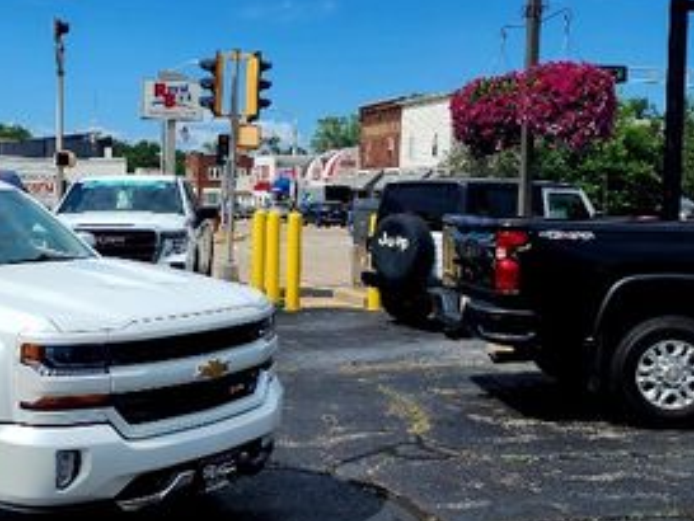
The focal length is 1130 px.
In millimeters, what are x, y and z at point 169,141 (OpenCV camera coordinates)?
(-3475, -2333, 21829)

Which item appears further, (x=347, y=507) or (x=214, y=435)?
(x=347, y=507)

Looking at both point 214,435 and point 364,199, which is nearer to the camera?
point 214,435

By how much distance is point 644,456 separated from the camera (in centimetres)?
743

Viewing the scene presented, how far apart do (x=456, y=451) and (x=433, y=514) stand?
4.94 feet

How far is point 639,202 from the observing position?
117 feet

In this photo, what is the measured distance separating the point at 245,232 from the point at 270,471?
4125 cm

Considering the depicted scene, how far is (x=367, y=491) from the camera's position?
6275 mm

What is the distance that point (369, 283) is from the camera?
1385 cm

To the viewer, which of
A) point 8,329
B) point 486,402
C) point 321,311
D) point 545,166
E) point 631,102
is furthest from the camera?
point 631,102

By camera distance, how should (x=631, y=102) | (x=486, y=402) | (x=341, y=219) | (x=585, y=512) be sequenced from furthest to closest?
(x=341, y=219)
(x=631, y=102)
(x=486, y=402)
(x=585, y=512)

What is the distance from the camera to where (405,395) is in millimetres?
9323

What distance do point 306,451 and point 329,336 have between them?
5799mm

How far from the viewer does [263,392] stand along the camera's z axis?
5.35m

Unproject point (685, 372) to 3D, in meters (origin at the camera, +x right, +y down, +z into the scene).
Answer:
(2.31, 0.78, 8.28)

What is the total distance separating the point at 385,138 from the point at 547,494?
75584mm

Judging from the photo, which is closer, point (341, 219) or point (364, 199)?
point (364, 199)

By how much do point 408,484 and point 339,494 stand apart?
0.48 meters

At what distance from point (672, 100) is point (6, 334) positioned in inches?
355

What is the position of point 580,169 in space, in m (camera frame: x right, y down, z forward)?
(6.64, -2.63, 34.06)

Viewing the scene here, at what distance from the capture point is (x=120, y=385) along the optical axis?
444 centimetres

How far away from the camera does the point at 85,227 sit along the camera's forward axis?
1312 centimetres

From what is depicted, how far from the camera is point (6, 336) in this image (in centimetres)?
430
